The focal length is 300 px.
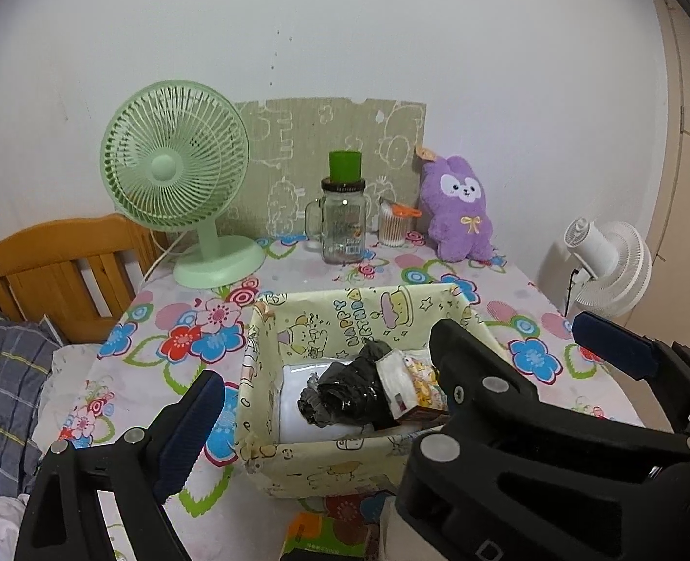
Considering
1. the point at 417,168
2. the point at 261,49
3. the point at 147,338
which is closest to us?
the point at 147,338

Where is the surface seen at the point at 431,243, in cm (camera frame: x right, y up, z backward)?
(17.6, 7.6, -59.1)

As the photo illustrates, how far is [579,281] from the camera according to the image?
1.982 feet

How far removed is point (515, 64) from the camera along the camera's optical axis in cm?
46.0

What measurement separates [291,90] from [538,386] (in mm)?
601

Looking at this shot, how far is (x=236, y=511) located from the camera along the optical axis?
0.574ft

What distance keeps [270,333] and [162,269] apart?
37.4 cm

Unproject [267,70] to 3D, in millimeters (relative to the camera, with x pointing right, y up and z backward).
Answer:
(-138, 386, -438)

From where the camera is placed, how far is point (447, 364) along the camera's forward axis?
0.08 metres

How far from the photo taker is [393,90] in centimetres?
48.9

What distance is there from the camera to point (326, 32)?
0.41 m

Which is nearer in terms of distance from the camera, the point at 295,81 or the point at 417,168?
the point at 295,81

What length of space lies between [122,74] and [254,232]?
469 mm

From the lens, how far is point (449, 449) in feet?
0.15

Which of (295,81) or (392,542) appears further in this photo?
(295,81)

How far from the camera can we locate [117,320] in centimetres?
61.9

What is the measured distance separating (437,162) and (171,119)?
47.4 cm

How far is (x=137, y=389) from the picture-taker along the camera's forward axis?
0.872ft

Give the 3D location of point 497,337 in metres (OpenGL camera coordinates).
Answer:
(0.203, -0.073, -0.356)

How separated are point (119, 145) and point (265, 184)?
312 mm

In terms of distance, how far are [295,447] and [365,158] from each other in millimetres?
536

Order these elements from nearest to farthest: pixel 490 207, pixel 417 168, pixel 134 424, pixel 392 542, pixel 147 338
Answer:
1. pixel 392 542
2. pixel 134 424
3. pixel 147 338
4. pixel 417 168
5. pixel 490 207

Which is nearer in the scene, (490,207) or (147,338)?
(147,338)
